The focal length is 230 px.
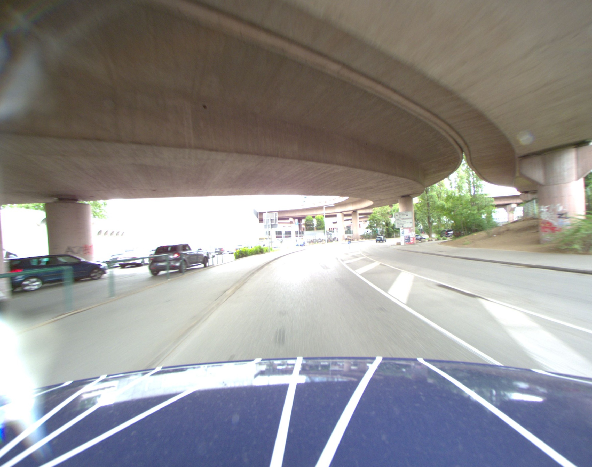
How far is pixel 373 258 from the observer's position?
17766 mm

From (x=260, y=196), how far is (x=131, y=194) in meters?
8.81

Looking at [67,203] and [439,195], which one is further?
[439,195]

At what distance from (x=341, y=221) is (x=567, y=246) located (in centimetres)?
5625

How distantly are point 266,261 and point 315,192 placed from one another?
8.68 metres

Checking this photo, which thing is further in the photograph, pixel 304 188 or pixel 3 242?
pixel 304 188

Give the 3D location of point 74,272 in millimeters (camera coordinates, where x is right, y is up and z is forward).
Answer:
(-10678, -1867, 11502)

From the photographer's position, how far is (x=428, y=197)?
167 feet

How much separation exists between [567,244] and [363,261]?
1135 cm

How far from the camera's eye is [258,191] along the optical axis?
59.3ft

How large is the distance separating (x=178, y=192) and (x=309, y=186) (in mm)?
9299

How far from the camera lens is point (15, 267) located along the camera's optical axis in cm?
987

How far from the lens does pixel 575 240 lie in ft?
38.8

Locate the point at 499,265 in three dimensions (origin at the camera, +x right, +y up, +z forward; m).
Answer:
(9.99, -1.55, 11.27)

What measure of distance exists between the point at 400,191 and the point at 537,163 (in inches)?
552

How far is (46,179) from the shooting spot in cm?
1074

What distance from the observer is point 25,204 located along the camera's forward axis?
14.0 meters

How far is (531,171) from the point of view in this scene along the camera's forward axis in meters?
15.7

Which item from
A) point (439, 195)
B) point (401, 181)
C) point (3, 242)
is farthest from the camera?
point (439, 195)

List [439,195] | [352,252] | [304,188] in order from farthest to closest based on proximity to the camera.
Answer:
[439,195] > [352,252] > [304,188]

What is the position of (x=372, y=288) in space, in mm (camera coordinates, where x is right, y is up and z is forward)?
(2446, -1766, 7424)

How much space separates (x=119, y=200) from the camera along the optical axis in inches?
616
